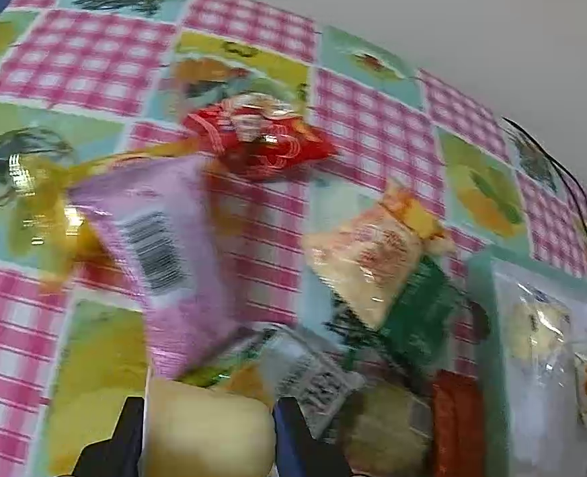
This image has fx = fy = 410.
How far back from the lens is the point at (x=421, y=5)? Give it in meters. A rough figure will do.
0.39 meters
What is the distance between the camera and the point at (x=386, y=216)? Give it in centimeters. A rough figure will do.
26 centimeters
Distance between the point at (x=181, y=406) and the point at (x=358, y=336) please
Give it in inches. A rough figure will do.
7 inches
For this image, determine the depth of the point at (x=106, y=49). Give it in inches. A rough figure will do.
11 inches
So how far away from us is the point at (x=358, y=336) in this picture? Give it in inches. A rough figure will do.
10 inches
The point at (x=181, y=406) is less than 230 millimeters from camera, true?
yes
